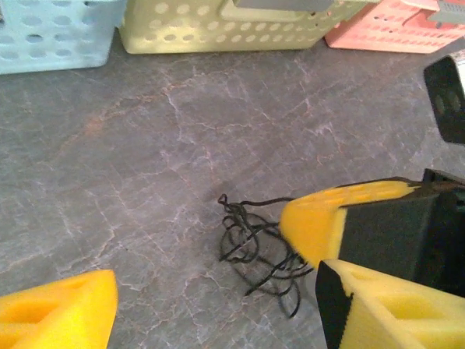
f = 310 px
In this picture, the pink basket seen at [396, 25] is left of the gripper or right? right
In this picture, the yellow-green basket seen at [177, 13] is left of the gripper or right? left
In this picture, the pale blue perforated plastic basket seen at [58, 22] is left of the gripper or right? left
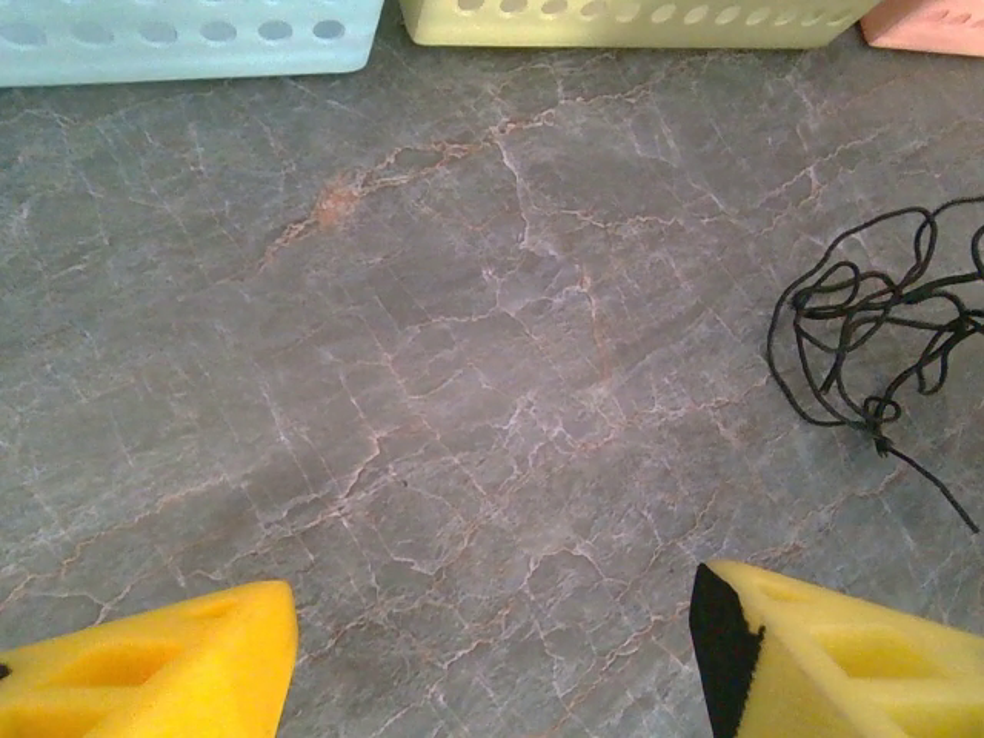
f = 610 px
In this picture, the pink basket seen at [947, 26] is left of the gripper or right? right
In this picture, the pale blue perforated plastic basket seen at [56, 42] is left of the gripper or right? left
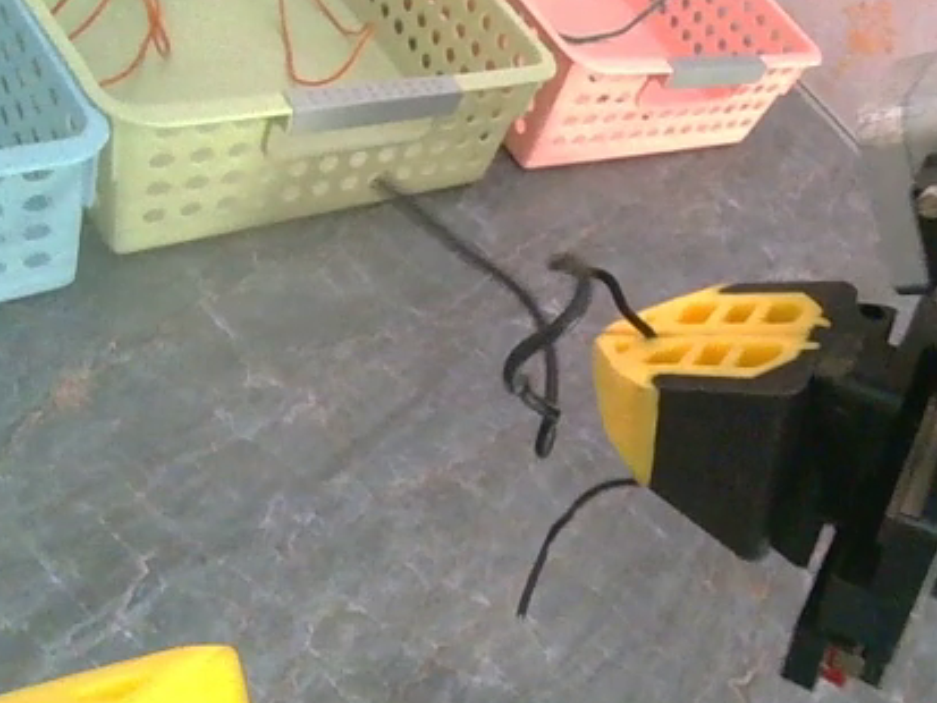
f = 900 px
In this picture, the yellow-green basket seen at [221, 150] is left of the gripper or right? left
